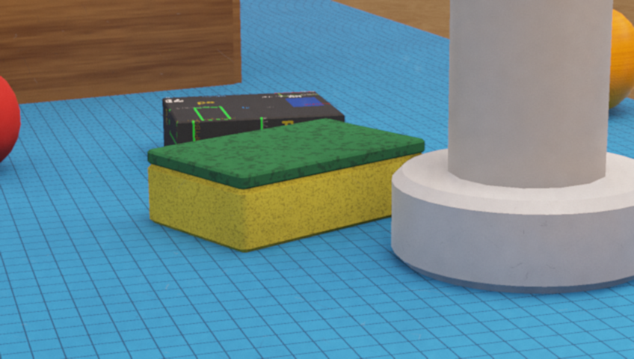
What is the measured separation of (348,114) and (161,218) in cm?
27.0

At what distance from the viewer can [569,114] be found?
0.512 m

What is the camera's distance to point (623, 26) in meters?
0.814

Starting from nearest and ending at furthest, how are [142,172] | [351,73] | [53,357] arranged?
[53,357] → [142,172] → [351,73]

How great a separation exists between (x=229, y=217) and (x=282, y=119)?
0.142 metres

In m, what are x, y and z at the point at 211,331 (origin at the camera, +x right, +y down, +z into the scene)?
(-0.036, 0.051, 0.469)

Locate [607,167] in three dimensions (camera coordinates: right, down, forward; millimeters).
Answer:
(115, -5, 550)

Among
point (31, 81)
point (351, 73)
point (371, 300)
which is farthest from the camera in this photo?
point (351, 73)

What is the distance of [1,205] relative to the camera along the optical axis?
2.094 ft

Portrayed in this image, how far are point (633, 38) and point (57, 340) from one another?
468 millimetres

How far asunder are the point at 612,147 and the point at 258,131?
21.8 centimetres

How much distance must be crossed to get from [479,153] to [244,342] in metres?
0.123

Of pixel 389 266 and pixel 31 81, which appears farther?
pixel 31 81

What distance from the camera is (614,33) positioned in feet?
2.649

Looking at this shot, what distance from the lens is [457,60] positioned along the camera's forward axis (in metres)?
0.526

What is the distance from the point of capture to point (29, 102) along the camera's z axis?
2.930 feet

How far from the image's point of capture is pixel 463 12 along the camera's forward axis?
0.517m

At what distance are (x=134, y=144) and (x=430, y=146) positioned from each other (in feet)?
0.534

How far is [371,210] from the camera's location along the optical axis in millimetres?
601

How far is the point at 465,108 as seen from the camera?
1.719 ft

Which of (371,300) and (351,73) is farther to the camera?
(351,73)

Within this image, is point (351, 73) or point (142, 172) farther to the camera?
point (351, 73)

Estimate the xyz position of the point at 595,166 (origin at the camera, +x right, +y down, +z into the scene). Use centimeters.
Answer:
(10.5, -0.5, 52.5)
